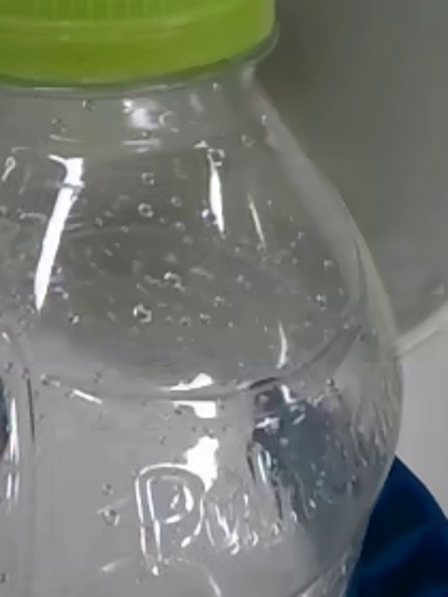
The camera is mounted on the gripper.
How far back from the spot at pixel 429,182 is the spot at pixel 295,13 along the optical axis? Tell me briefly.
Just about 88 mm.
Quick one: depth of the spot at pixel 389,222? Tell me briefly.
Roughly 329 mm from the viewpoint.
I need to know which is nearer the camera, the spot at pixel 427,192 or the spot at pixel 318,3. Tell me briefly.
The spot at pixel 427,192 is nearer.
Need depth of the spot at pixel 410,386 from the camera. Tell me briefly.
Roughly 506 mm.
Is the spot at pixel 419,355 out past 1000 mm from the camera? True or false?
false
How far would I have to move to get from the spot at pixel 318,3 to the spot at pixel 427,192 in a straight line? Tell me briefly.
121 mm
